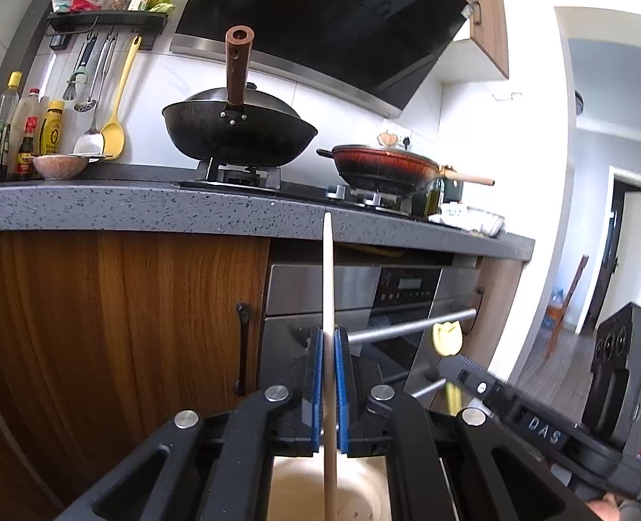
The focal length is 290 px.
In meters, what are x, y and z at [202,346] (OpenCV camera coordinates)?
(-0.157, 0.113, 0.350)

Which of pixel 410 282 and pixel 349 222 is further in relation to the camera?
pixel 410 282

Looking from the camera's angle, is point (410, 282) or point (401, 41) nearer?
point (410, 282)

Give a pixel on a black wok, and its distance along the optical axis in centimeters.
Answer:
(235,129), 46.3 centimeters

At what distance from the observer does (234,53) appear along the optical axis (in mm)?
259

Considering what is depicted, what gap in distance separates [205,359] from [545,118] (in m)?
1.34

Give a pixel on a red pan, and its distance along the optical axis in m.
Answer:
(386, 166), 0.705 m

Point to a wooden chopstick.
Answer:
(328,279)

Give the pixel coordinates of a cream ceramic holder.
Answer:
(310, 513)

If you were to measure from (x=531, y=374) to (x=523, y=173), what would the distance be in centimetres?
146.5

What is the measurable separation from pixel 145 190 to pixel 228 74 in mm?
195

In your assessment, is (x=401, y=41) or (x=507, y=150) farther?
(x=507, y=150)

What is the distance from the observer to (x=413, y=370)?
65.5 centimetres

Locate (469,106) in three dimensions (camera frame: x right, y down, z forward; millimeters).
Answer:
(705, -740, 1105)

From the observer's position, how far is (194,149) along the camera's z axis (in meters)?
0.51

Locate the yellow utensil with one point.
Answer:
(447, 337)

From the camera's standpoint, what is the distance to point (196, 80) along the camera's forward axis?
2.268 feet

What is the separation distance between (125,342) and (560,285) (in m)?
3.63

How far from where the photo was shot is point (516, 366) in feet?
3.21

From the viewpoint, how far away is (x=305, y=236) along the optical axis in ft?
1.17

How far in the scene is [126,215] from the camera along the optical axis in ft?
0.78

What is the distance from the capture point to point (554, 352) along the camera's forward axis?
1.88 meters

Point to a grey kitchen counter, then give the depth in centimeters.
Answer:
(141, 208), 24.5 centimeters
